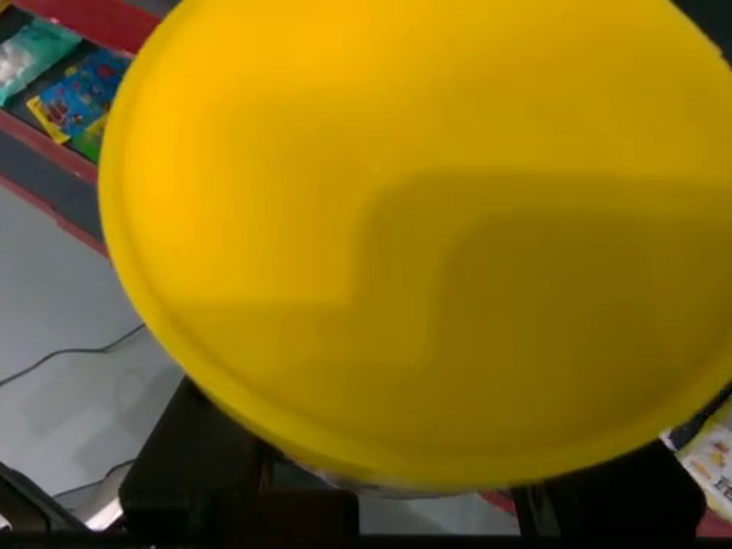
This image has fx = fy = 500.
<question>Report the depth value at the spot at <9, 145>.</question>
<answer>1.33 metres</answer>
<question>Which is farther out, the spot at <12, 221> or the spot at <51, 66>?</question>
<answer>the spot at <12, 221></answer>
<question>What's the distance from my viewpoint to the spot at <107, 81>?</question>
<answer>0.89 metres</answer>
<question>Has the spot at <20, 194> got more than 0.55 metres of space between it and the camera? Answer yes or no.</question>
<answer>yes</answer>
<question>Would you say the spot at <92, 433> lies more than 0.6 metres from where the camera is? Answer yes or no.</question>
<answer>yes</answer>
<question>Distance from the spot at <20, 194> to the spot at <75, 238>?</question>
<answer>0.18 metres</answer>
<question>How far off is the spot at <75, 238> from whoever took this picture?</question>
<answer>1.32 metres</answer>
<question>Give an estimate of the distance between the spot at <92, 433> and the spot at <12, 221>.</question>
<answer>0.65 metres</answer>
